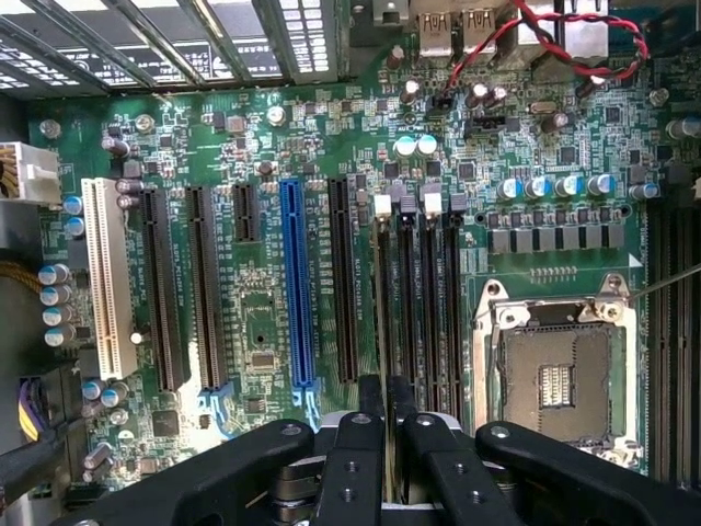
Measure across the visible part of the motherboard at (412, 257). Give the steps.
Actual size ≈ 27.0 cm
Edges: (52, 269), (646, 250)
Size in the image = √((646 - 52)² + (269 - 250)²) = 594 px
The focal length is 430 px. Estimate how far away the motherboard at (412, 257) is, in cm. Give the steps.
Distance = focal length · actual size / size in the image = 430 · 27.0 / 594 = 19.5 cm
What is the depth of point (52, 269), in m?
0.19
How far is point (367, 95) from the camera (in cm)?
19.2
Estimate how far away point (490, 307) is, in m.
0.20
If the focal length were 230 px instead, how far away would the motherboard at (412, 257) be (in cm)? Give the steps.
Distance = focal length · actual size / size in the image = 230 · 27.0 / 594 = 10.5 cm
